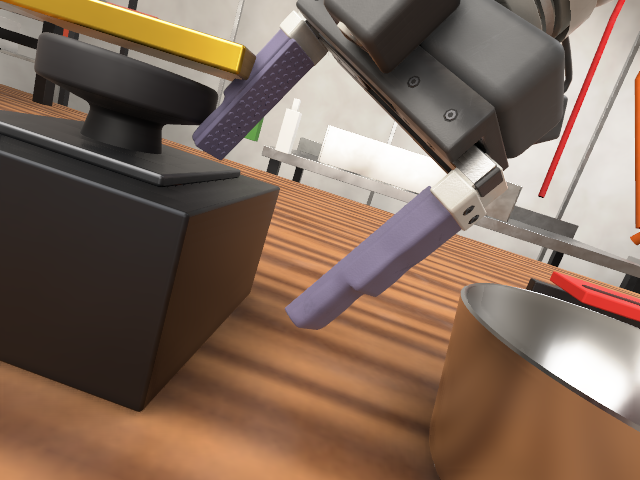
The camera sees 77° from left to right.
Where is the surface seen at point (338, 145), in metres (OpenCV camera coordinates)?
(0.090, -0.459, 1.971)

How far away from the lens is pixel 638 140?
7.668ft

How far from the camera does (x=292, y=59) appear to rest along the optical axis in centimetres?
20.6

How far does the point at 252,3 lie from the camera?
376.2 centimetres

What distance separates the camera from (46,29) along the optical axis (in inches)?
43.59

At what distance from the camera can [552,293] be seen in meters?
0.516

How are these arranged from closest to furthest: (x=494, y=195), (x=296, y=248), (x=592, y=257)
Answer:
(x=494, y=195)
(x=296, y=248)
(x=592, y=257)

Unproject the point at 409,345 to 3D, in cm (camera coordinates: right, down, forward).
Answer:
(7.2, 8.5, 32.6)

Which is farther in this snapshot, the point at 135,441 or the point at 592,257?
the point at 592,257

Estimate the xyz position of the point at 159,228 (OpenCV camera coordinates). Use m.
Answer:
(-0.061, -0.004, 0.154)

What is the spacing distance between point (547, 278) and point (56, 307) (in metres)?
0.984

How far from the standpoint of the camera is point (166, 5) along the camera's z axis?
3859 millimetres

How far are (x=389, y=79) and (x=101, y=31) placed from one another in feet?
0.485

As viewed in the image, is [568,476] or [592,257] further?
[592,257]

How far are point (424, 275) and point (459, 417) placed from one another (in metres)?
0.414

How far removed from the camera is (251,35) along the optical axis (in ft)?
12.521

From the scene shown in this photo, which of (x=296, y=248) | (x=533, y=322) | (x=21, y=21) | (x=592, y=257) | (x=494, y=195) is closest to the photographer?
(x=494, y=195)

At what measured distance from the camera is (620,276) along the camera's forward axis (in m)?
3.820

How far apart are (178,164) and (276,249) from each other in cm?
26.1

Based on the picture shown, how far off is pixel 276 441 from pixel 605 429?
125 mm

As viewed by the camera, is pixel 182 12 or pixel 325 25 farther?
pixel 182 12

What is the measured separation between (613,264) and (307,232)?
179.3cm

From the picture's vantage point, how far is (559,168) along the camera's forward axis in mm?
3707
